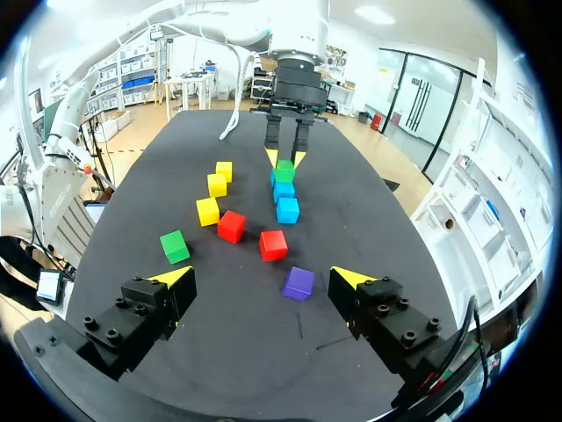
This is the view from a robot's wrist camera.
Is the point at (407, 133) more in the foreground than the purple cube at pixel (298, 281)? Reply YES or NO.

NO

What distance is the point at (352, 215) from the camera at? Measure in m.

0.341

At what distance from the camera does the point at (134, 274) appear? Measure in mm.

193

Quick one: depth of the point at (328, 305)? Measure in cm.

20.9

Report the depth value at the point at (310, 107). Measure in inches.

10.8

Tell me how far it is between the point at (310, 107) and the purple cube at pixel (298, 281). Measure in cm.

26.4

